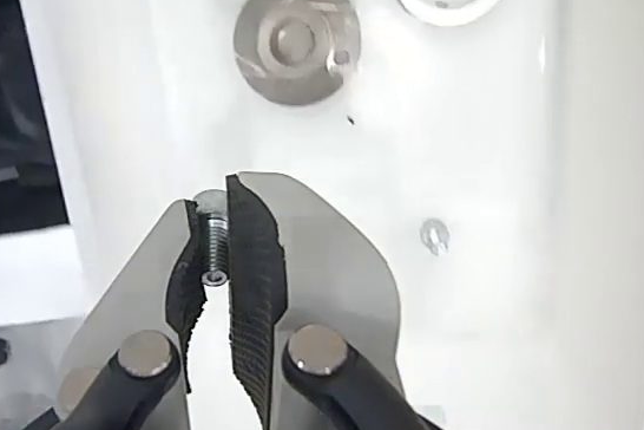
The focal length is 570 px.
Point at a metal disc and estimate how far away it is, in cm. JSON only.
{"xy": [296, 36], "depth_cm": 23.6}
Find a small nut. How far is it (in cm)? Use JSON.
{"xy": [435, 233], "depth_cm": 26.8}
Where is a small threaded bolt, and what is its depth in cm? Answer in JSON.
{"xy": [209, 243], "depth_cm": 12.5}
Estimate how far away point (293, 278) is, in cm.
10.1
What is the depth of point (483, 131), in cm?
25.0
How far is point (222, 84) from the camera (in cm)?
26.5
